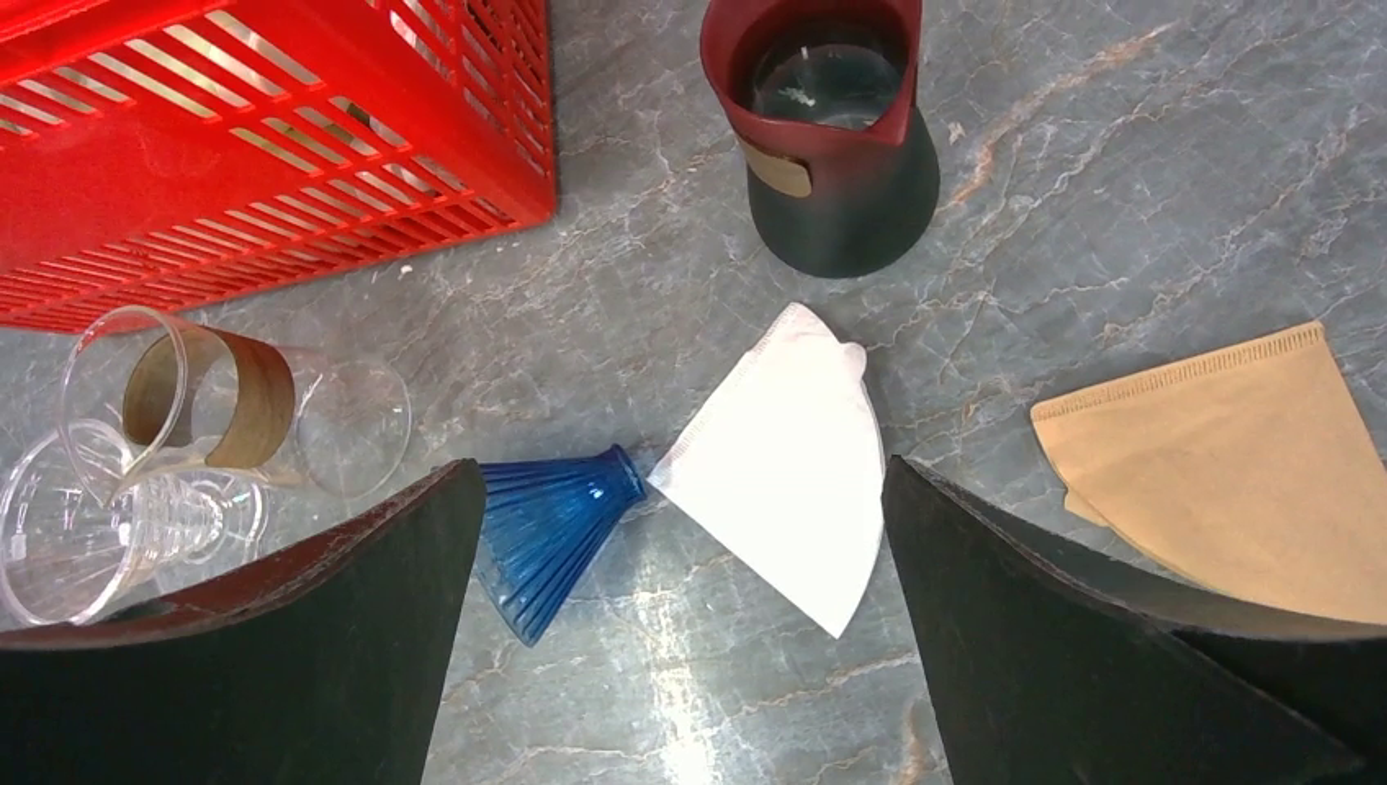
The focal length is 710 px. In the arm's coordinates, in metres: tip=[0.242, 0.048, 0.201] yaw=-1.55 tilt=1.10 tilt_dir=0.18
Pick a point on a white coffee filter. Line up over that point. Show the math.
White coffee filter: pixel (785, 466)
Where the gripper would land: (811, 505)
Gap right in the image ≈ -0.011 m
Gap up in the image ≈ 0.018 m
Image right, in the arm's axes = (cos(yaw), sin(yaw)) = (cos(-1.55), sin(-1.55)) = (0.021, -1.000)
Image up, in the arm's axes = (-sin(yaw), cos(yaw)) = (1.000, 0.021)
Move = gap right × image right + gap up × image up = -0.011 × (0.021, -1.000) + 0.018 × (1.000, 0.021) = (0.018, 0.011) m
New position = tip + move = (0.242, 0.048) + (0.018, 0.011) = (0.260, 0.059) m
Length of the move = √(0.018² + 0.011²) = 0.021 m
Lined up to begin with (within 0.02 m)? 0.021 ≥ 0.02, so no
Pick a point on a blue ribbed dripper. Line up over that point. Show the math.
Blue ribbed dripper: pixel (548, 527)
Where the gripper would land: (811, 505)
Gap right in the image ≈ -0.109 m
Gap up in the image ≈ -0.009 m
Image right, in the arm's axes = (cos(yaw), sin(yaw)) = (cos(-1.55), sin(-1.55)) = (0.021, -1.000)
Image up, in the arm's axes = (-sin(yaw), cos(yaw)) = (1.000, 0.021)
Move = gap right × image right + gap up × image up = -0.109 × (0.021, -1.000) + (-0.009) × (1.000, 0.021) = (-0.011, 0.109) m
New position = tip + move = (0.242, 0.048) + (-0.011, 0.109) = (0.231, 0.157) m
Length of the move = √((-0.011)² + 0.109²) = 0.110 m
Lined up to begin with (within 0.02 m)? 0.110 ≥ 0.02, so no
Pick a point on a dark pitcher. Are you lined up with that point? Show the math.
Dark pitcher: pixel (834, 139)
Where the gripper would land: (811, 505)
Gap right in the image ≈ 0.030 m
Gap up in the image ≈ 0.112 m
Image right, in the arm's axes = (cos(yaw), sin(yaw)) = (cos(-1.55), sin(-1.55)) = (0.021, -1.000)
Image up, in the arm's axes = (-sin(yaw), cos(yaw)) = (1.000, 0.021)
Move = gap right × image right + gap up × image up = 0.030 × (0.021, -1.000) + 0.112 × (1.000, 0.021) = (0.113, -0.028) m
New position = tip + move = (0.242, 0.048) + (0.113, -0.028) = (0.355, 0.020) m
Length of the move = √(0.113² + (-0.028)²) = 0.116 m
Lined up (within 0.02 m)? 0.116 ≥ 0.02, so no
